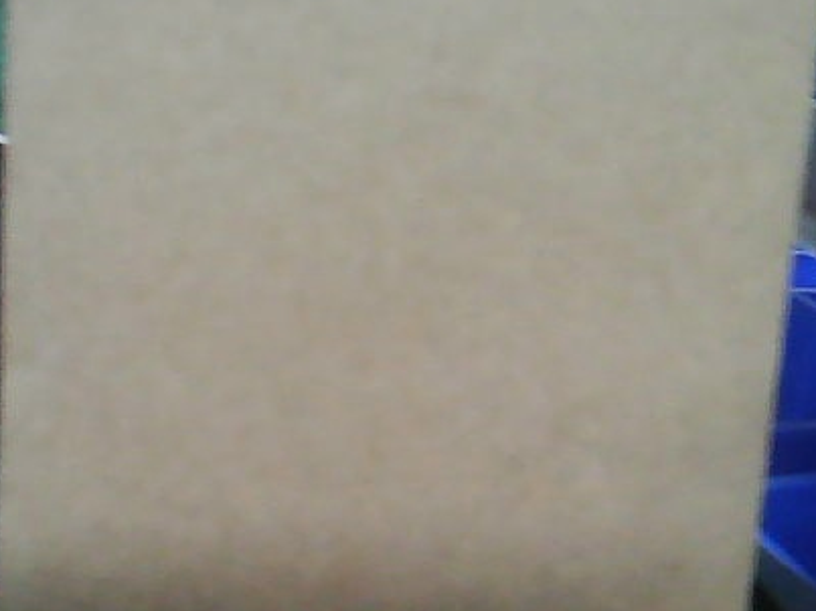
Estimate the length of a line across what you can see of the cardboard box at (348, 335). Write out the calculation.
Actual size ~ 5.4 cm
Edges: (2, 326), (777, 347)
Size in pixels = sqrt((777 - 2)**2 + (347 - 326)**2) = 775 px
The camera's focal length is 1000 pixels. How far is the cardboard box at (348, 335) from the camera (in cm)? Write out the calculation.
Distance from the camera = focal length * actual size / size in pixels = 1000 * 5.4 / 775 = 7.0 cm
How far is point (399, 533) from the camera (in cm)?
7.1
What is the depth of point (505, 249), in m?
0.07
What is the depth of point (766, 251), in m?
0.07
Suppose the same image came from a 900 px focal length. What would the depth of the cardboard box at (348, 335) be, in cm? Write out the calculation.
Distance from the camera = focal length * actual size / size in pixels = 900 * 5.4 / 775 = 6.3 cm
